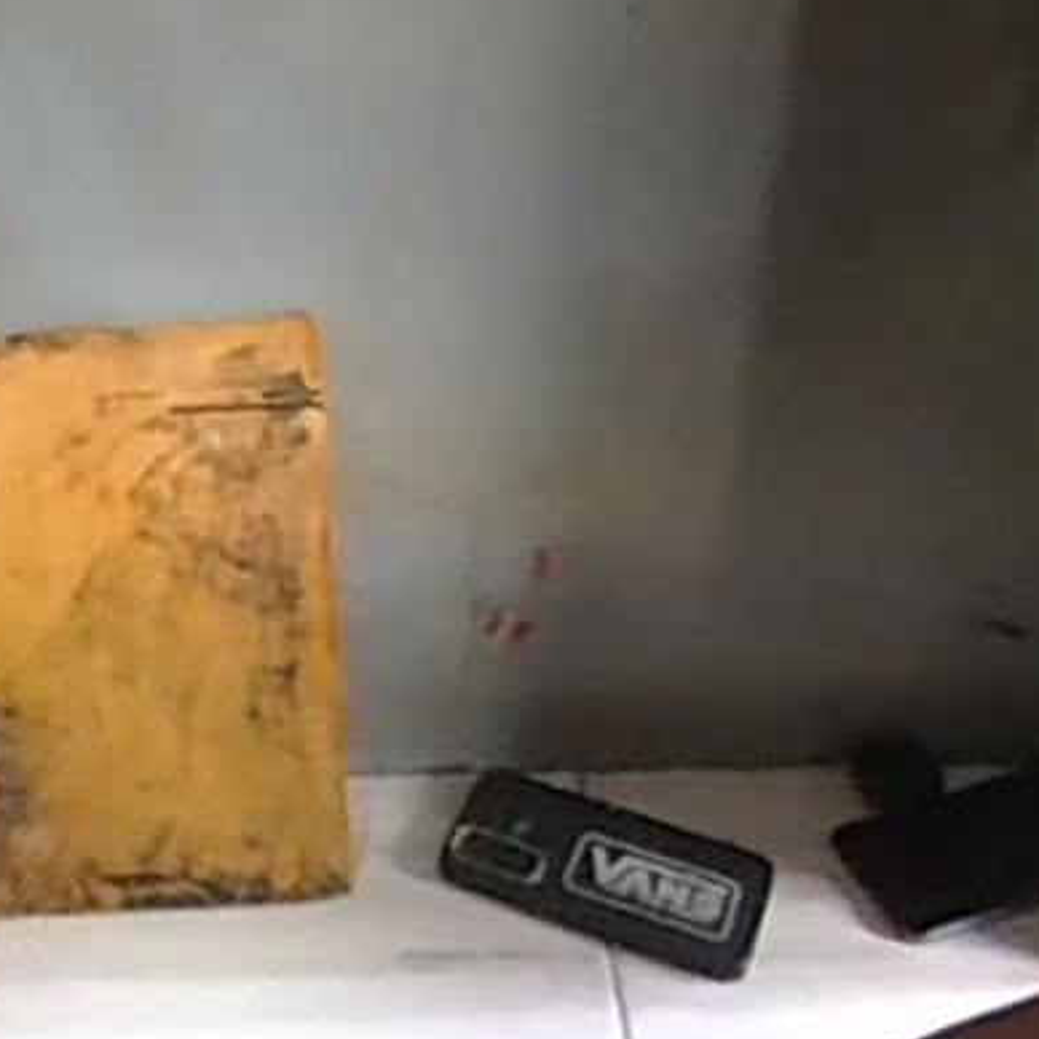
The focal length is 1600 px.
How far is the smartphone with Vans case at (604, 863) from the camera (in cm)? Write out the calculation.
Edge pixels: (449, 823), (761, 929)
True size ≈ 16.6 cm
Size in pixels = √((761 - 449)² + (929 - 823)²) = 330 px
Depth = focal length × true size / size in pixels = 1600 × 16.6 / 330 = 80.5 cm
